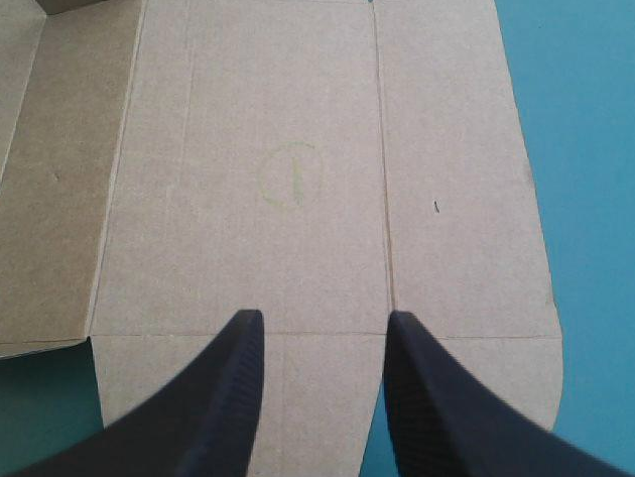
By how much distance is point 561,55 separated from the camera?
37.5cm

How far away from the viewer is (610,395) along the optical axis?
291 mm

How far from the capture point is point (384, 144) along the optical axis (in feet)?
1.180

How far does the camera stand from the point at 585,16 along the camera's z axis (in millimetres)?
386

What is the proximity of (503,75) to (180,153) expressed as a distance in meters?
0.248

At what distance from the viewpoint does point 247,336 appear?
102 mm

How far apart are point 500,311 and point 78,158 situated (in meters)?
0.306

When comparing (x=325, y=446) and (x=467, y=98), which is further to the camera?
(x=467, y=98)

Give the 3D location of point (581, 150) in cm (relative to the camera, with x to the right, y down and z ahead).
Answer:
(18.3, -6.1, 34.6)

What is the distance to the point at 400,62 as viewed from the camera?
0.384 metres

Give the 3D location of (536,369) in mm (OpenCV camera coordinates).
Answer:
(129, 77, 299)

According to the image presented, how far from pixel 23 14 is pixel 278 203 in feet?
0.900

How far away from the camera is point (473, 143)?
0.355 m

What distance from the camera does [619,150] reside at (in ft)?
1.129

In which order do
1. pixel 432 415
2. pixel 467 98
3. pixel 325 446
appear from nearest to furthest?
pixel 432 415 → pixel 325 446 → pixel 467 98

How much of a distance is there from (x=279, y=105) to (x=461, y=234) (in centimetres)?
16.4

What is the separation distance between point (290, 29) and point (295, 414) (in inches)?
11.42

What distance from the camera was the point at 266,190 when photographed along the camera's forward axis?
34.8cm

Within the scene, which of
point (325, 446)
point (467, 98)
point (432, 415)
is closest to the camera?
point (432, 415)

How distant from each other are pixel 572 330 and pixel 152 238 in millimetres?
272

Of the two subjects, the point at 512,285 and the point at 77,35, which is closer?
the point at 512,285

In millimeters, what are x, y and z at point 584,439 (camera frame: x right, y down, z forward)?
(148, 111, 285)
